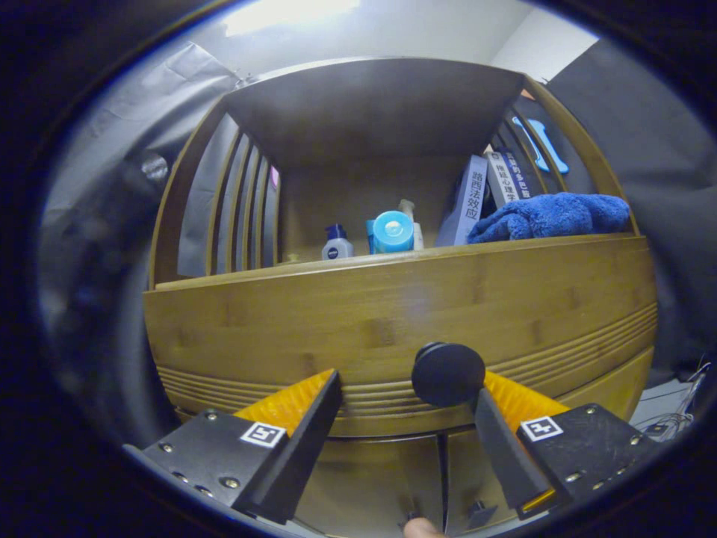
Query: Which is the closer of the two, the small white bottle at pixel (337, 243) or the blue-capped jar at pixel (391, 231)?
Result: the blue-capped jar
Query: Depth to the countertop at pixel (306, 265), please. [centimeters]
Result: 16.8 cm
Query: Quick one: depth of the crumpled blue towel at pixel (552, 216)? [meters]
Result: 0.161 m
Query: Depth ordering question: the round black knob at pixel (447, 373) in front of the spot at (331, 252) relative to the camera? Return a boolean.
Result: true
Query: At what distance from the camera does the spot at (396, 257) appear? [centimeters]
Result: 15.8 cm
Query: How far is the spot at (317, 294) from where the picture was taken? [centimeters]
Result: 15.8 cm
